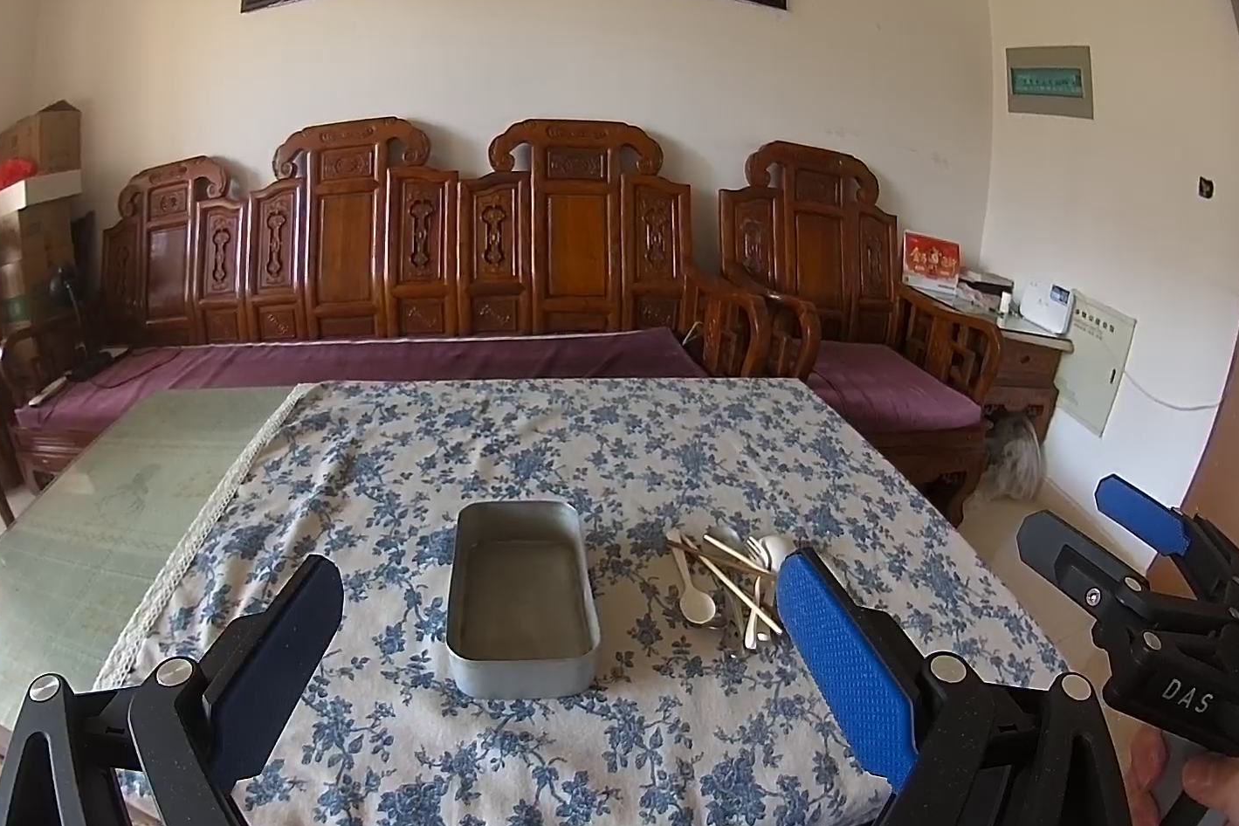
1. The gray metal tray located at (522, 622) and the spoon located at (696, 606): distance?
0.167 meters.
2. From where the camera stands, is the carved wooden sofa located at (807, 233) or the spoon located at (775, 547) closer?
The spoon.
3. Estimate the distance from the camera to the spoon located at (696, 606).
0.483 meters.
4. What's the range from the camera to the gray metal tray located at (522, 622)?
0.473 meters.
